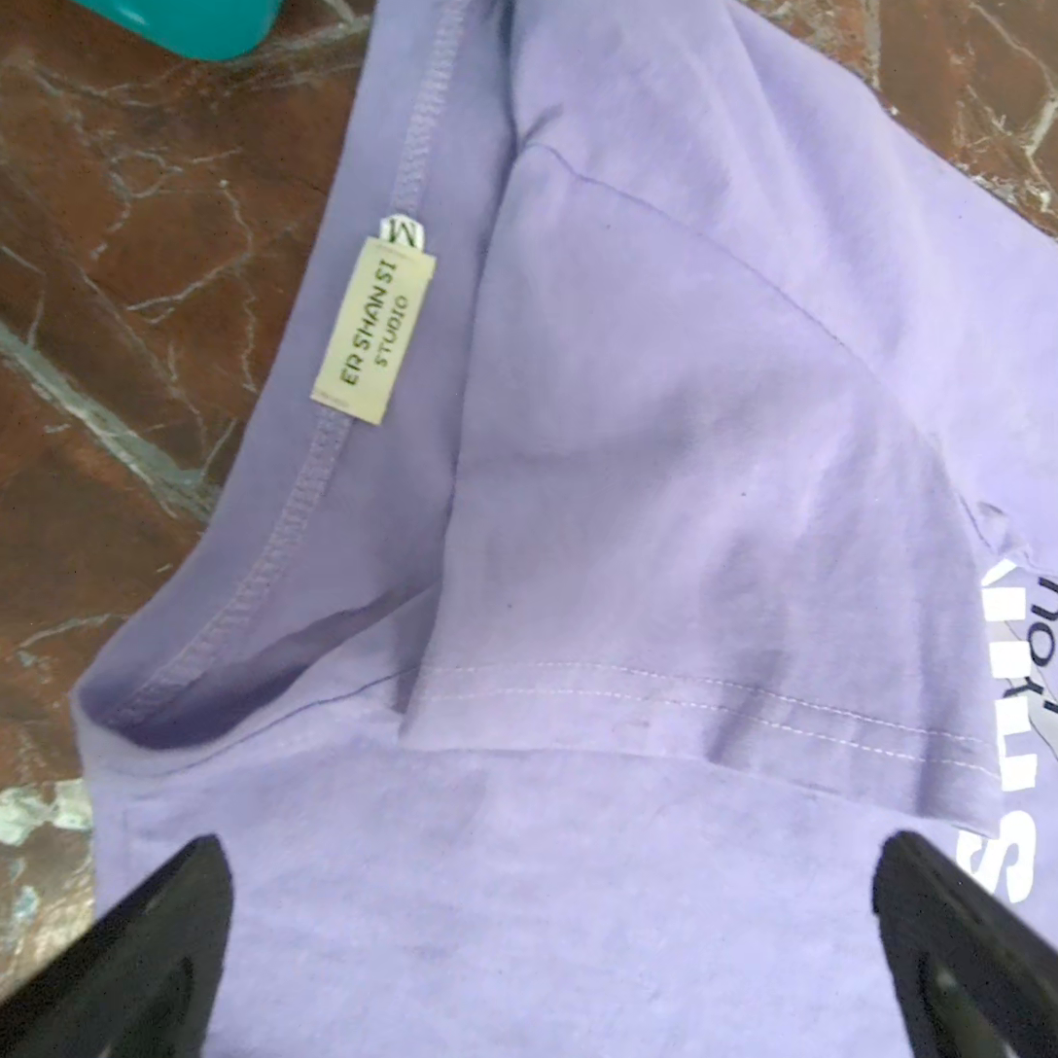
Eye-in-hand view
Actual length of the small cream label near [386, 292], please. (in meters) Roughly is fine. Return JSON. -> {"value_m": 0.05}
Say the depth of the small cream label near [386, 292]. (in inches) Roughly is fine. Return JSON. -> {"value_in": 6}
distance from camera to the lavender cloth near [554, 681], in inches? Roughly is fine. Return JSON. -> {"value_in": 6}
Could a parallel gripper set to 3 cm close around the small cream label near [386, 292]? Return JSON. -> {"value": true}
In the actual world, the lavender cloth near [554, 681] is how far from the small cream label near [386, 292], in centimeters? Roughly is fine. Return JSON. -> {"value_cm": 10}
